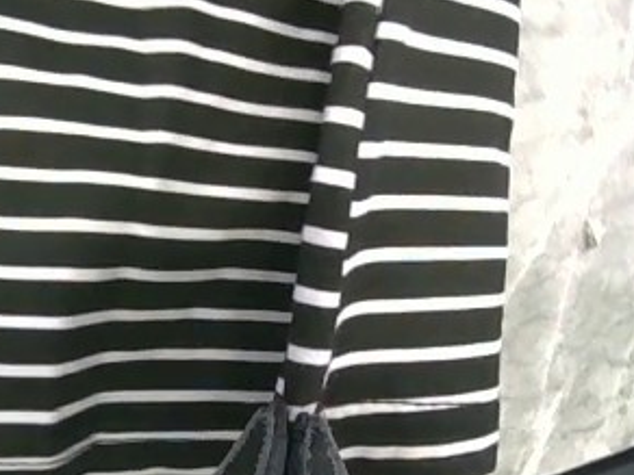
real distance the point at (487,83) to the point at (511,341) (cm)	7.5
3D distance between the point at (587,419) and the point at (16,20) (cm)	19.8
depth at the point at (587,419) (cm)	26.3
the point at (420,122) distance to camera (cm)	20.7
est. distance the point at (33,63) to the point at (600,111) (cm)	16.5
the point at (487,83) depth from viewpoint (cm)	21.8
